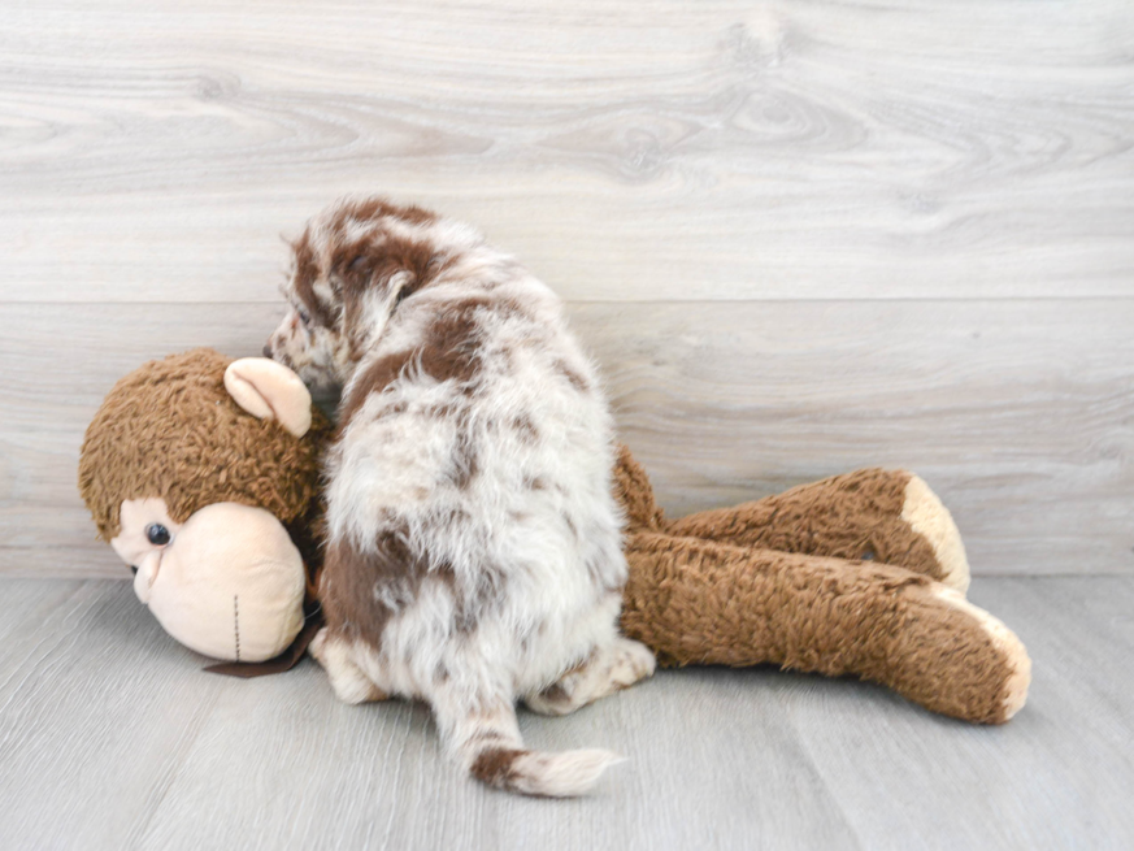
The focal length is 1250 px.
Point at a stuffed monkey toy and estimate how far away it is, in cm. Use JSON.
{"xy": [677, 590], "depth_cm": 65.4}
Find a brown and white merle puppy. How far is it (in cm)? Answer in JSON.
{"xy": [460, 490], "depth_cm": 58.0}
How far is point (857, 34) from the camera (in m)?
0.687
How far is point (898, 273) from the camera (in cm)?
71.5
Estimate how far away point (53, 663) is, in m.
0.672
